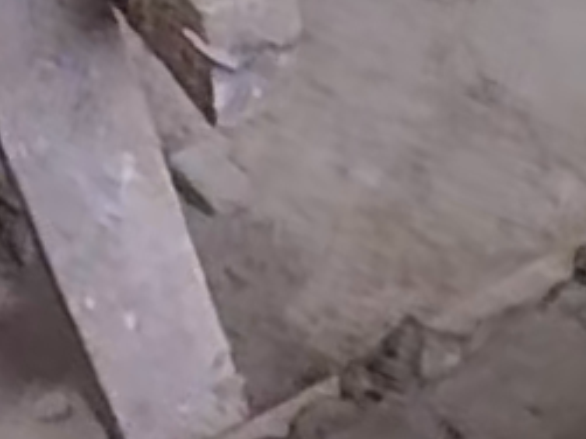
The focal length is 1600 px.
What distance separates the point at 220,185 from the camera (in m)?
0.775

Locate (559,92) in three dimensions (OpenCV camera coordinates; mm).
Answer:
(136, -65, 817)

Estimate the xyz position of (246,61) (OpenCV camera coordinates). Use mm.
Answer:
(-15, -49, 499)

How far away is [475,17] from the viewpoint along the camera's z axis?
84.9 cm

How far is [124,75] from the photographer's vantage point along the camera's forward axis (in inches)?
22.07

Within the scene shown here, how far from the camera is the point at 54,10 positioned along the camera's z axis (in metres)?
0.531

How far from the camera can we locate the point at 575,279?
0.720 m

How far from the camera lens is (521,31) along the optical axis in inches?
33.16

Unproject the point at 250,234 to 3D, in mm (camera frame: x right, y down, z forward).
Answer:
(-20, 7, 761)

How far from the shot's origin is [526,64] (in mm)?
829

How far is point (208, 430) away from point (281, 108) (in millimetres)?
199

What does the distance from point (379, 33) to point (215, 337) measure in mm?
252

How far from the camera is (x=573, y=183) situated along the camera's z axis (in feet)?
2.577

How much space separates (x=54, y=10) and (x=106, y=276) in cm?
12.2

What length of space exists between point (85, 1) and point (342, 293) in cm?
25.4

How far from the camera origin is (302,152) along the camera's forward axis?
0.791 metres
